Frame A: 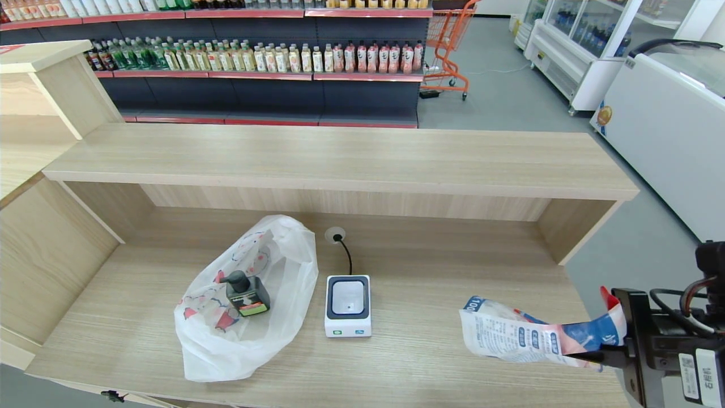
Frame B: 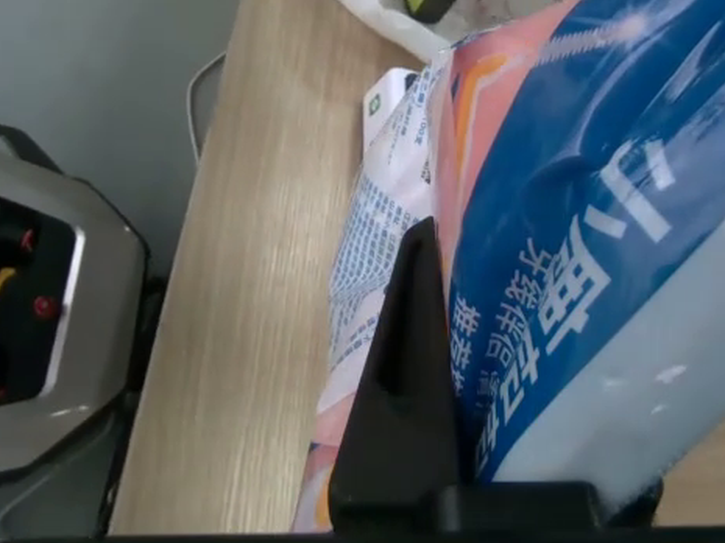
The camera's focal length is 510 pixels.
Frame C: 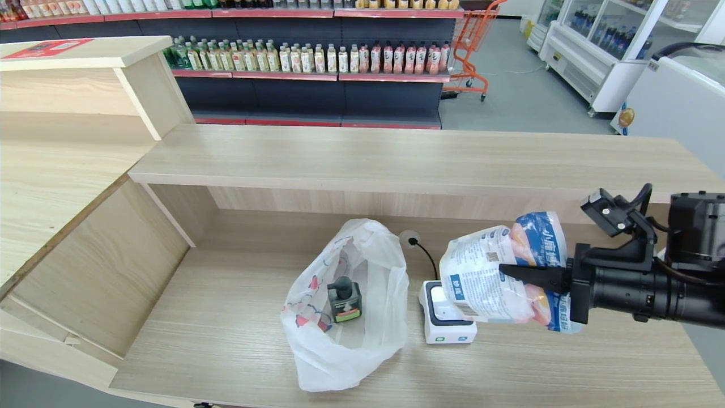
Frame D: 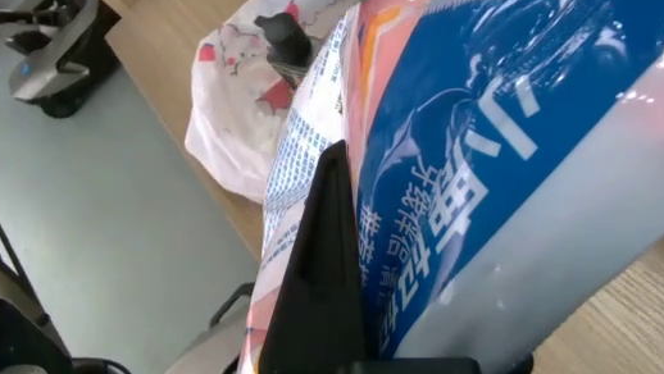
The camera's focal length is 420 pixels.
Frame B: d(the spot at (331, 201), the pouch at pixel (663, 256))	40.1 centimeters
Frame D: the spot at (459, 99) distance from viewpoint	6.2 centimeters
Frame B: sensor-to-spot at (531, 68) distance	6.5 centimeters
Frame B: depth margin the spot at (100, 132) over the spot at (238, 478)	77.9 centimeters
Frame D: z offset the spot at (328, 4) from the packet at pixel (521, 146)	37.7 centimeters
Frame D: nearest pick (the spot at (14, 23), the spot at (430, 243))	the spot at (430, 243)
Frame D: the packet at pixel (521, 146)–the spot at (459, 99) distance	1.2 centimeters
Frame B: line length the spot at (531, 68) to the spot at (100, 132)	123.1 centimeters
